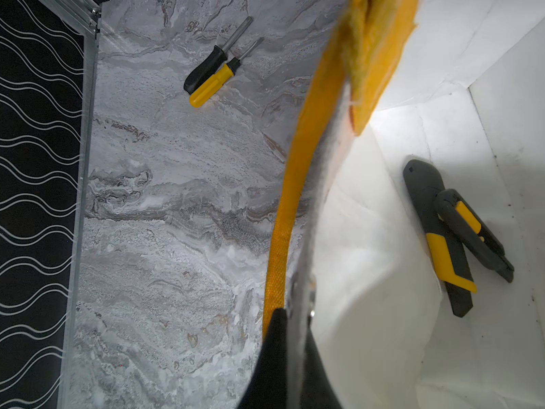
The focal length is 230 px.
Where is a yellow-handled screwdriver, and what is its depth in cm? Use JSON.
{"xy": [224, 74], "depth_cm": 32.9}
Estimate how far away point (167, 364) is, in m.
0.29
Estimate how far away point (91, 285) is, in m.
0.33
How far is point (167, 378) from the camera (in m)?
0.28
